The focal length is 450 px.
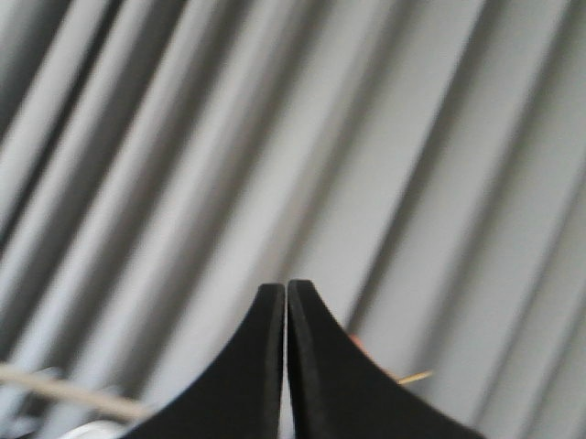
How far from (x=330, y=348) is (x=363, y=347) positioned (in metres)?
0.73

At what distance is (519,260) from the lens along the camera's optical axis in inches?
31.10

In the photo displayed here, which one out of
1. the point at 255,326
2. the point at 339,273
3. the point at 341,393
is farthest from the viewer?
the point at 339,273

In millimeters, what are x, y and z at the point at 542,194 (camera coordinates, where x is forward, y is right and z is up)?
(791, 435, 9)

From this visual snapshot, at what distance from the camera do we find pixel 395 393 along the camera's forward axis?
0.07 m

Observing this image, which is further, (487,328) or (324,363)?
(487,328)

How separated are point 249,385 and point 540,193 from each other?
844 mm

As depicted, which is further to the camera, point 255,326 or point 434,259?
point 434,259

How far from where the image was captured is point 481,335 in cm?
78.5

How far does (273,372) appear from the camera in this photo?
77 millimetres

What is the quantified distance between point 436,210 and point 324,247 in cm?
20.3

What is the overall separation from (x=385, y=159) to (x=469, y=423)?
1.576ft

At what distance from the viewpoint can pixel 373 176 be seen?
0.77m

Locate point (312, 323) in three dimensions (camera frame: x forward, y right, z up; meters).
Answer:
(0.090, 0.004, -0.025)

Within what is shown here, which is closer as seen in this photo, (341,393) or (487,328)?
(341,393)

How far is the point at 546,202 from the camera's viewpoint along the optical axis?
2.599ft

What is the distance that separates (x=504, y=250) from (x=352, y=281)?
0.27 meters

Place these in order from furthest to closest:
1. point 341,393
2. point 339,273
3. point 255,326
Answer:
point 339,273, point 255,326, point 341,393

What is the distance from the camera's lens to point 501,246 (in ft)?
2.58

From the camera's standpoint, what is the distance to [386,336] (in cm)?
76.9

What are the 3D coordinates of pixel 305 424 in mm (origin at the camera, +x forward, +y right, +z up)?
(69, 2, -34)

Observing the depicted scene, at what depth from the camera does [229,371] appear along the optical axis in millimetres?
74
